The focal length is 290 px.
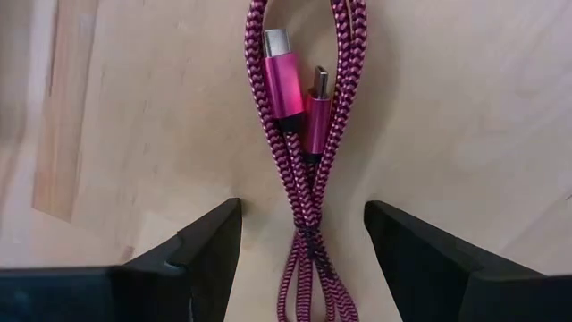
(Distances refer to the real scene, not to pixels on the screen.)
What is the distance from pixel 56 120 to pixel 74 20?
33 millimetres

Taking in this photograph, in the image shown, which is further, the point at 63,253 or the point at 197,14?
the point at 63,253

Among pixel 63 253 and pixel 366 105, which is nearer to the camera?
pixel 366 105

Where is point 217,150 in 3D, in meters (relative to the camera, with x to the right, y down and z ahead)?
(-0.024, -0.004, 0.098)

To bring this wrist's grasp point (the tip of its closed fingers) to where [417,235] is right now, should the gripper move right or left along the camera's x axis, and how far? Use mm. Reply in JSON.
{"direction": "right", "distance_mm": 24}

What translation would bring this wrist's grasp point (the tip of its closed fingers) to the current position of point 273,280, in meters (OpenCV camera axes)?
(-0.016, 0.030, 0.011)

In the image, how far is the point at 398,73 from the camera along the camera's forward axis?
86 mm

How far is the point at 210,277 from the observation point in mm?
71

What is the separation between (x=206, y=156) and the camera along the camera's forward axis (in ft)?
0.326

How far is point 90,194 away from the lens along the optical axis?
0.349ft

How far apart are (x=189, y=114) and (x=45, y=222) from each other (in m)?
0.076

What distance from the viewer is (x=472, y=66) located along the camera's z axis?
0.085m

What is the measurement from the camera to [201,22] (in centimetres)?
8.3

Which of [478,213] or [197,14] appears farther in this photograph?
[478,213]

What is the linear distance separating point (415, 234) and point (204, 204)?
0.236 ft

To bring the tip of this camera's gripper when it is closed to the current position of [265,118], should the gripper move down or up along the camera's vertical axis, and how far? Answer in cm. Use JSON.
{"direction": "up", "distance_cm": 3.2}

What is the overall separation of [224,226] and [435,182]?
2.88 inches

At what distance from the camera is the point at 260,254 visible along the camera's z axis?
115 millimetres

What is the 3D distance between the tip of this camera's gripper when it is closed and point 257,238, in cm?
2.4

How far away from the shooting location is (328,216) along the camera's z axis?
0.107 metres

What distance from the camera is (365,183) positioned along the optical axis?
0.334 feet

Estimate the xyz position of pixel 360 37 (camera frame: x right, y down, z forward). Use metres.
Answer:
(0.020, -0.034, 0.078)

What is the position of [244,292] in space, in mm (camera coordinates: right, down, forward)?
(-19, 55, 124)

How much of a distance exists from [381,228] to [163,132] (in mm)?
79
